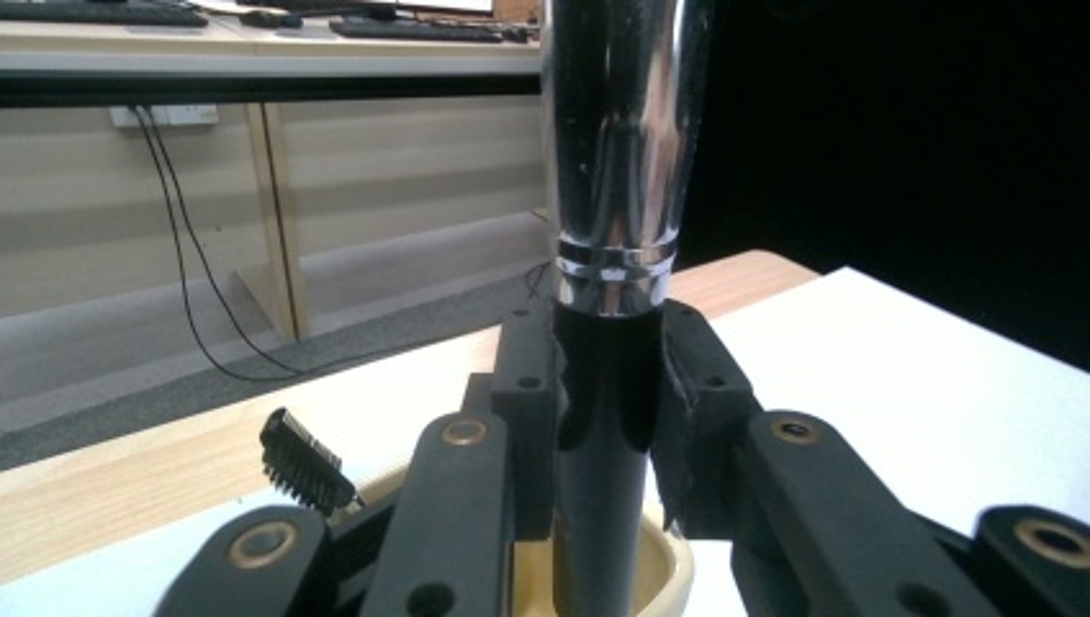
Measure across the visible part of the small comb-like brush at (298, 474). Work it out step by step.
True size ≈ 1.3 cm
Endpoints: (285, 489), (323, 448)
Apparent size = √((323 - 285)² + (489 - 448)²) = 56 px
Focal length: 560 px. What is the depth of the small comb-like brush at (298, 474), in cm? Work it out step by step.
Distance = focal length × true size / apparent size = 560 × 1.3 / 56 = 13.0 cm
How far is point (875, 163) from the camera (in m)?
1.056
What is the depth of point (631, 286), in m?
0.078
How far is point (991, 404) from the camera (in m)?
0.412
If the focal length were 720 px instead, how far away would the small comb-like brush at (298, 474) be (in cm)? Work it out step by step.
Distance = focal length × true size / apparent size = 720 × 1.3 / 56 = 16.7 cm
